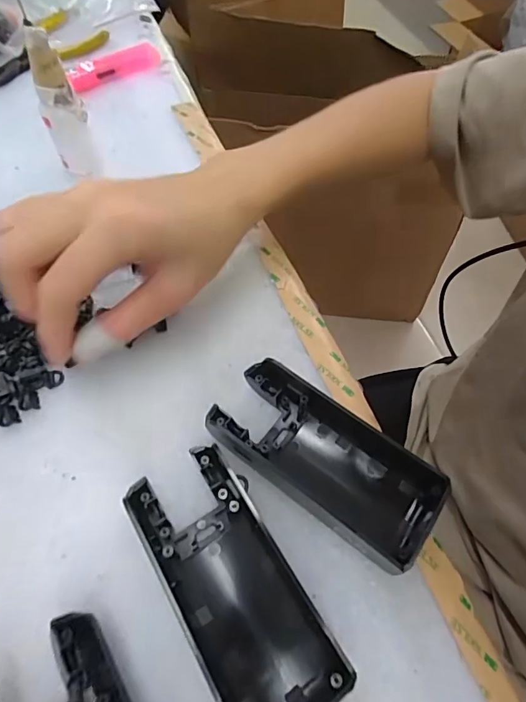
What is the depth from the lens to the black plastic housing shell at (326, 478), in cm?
21.6
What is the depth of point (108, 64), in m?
0.375
